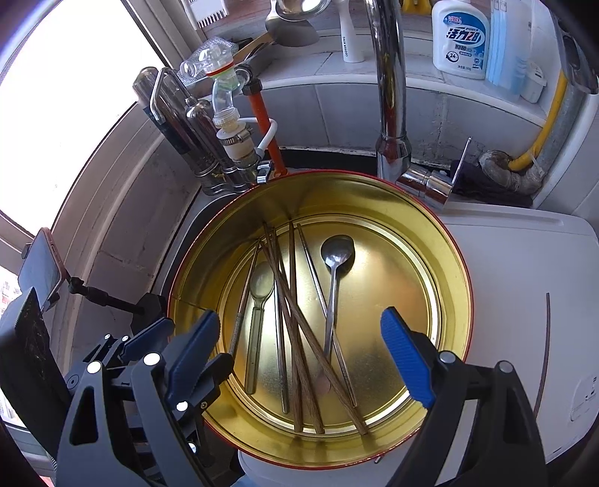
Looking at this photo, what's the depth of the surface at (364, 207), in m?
0.256 metres
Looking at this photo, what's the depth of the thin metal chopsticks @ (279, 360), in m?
0.226 metres
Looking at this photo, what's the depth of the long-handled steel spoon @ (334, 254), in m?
0.250 metres
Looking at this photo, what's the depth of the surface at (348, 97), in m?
0.295 metres
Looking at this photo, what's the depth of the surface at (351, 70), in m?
0.267 metres
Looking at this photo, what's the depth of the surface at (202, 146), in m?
0.360 metres
